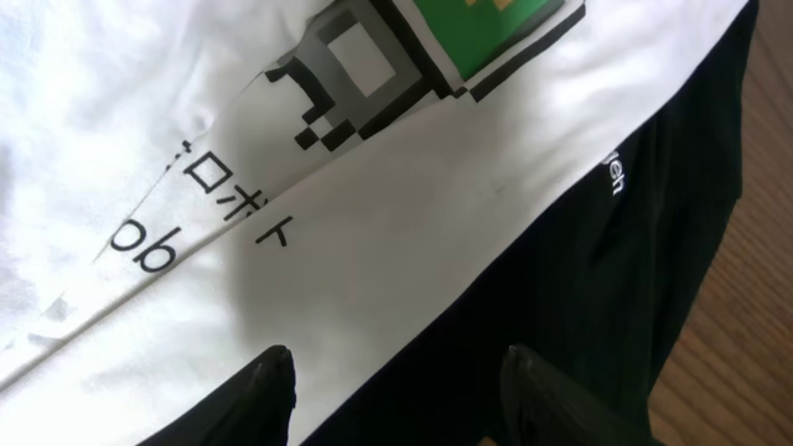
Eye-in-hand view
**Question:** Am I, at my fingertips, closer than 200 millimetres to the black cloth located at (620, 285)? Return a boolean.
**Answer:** True

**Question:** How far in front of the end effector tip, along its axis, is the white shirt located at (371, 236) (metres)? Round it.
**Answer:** Approx. 0.06 metres

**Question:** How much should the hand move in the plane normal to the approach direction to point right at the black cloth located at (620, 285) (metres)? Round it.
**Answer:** 0.10 metres right, then 0.03 metres down

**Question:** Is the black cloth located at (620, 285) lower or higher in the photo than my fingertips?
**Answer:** Higher

